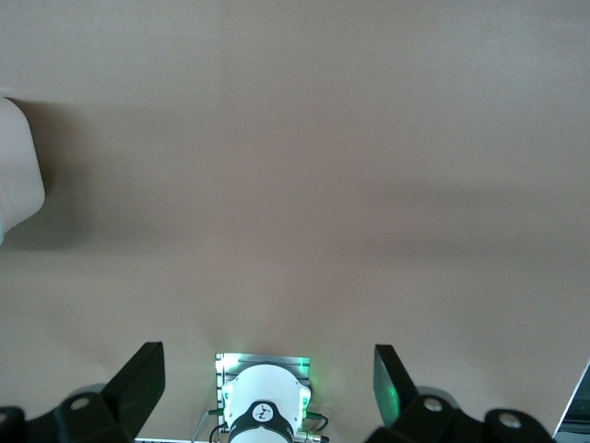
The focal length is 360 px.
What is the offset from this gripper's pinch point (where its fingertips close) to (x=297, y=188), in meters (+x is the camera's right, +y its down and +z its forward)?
(0.011, -0.118, 0.442)

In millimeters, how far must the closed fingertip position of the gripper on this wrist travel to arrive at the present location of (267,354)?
611

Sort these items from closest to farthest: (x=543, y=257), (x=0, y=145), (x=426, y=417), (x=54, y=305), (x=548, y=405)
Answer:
1. (x=426, y=417)
2. (x=0, y=145)
3. (x=543, y=257)
4. (x=54, y=305)
5. (x=548, y=405)

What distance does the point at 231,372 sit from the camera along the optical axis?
2.469 ft

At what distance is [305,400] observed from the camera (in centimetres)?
75.4

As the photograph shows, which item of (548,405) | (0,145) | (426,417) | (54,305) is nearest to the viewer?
(426,417)

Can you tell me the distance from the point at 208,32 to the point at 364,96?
0.250 meters

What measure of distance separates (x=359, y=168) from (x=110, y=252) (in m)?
0.474

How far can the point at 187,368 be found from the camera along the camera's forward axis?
750mm

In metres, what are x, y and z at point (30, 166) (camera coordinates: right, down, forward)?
(-0.412, -0.087, 0.546)

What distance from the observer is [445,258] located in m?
0.651

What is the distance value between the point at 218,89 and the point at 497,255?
0.564 meters

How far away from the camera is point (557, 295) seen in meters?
0.678

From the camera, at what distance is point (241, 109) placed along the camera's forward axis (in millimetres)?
559

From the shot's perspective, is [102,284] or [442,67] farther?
[102,284]

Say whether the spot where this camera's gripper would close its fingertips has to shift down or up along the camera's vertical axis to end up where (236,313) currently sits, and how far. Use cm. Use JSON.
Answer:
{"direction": "down", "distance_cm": 11.7}

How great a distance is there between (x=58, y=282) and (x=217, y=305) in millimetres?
305

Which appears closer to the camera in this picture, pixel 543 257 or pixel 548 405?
pixel 543 257

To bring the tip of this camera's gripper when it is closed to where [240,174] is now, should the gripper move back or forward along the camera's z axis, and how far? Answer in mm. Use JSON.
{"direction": "forward", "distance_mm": 434}

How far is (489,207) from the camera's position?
615 millimetres

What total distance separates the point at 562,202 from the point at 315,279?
17.74 inches

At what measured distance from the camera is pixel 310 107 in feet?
1.830

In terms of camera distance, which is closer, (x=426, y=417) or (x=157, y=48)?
(x=426, y=417)

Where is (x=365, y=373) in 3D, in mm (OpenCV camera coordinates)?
(144, 317, 750)

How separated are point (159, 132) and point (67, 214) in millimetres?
232

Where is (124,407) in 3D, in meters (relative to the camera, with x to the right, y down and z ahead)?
(-0.056, 0.060, 0.115)

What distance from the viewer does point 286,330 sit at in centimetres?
71.2
